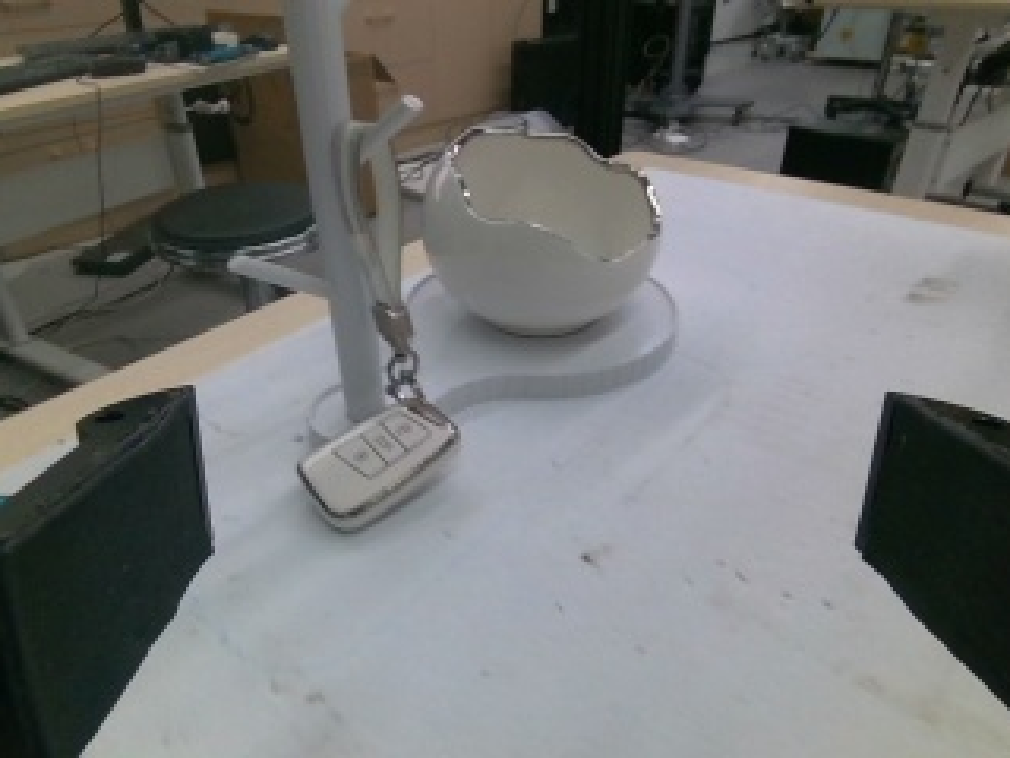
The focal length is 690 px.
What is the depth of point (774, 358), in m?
0.40
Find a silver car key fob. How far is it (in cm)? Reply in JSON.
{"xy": [377, 465], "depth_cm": 30.4}
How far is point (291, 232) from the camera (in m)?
1.15
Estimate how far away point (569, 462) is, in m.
0.33
